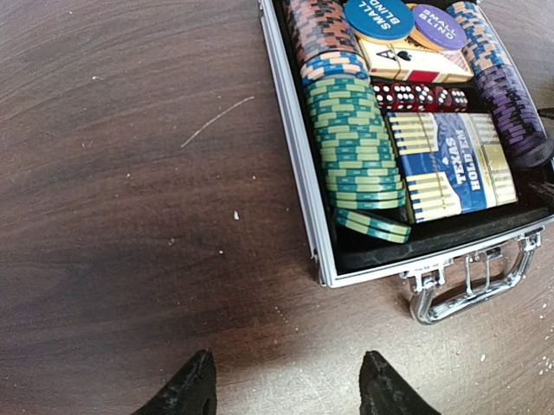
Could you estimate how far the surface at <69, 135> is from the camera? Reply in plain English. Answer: From where the picture was taken, the surface at <69, 135> is about 15.8 centimetres away.
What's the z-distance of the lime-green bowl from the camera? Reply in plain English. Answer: I can't spot any lime-green bowl.
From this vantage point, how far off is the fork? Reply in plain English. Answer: No fork in view, so I can't say.
